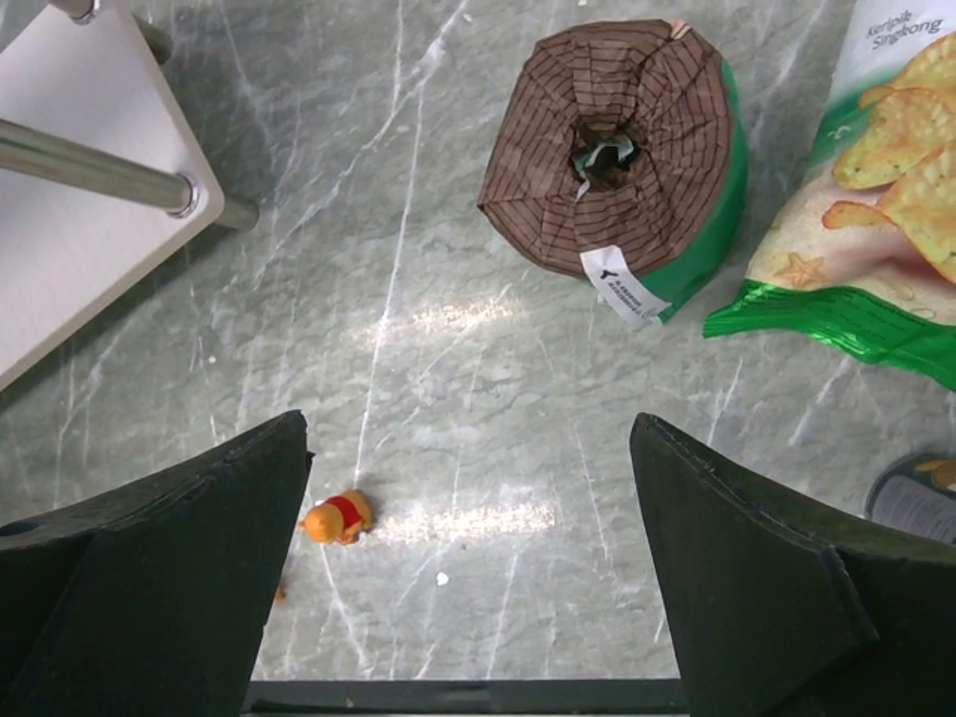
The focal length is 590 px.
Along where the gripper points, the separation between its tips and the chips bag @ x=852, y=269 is 12 centimetres.
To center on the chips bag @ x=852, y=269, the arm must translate right.
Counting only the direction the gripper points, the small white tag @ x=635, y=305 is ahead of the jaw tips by 12 centimetres.
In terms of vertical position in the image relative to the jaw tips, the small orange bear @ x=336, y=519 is further down.
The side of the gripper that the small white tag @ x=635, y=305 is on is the right.
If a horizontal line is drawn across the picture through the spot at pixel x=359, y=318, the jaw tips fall below it.
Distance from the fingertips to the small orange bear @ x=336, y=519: 28 centimetres.
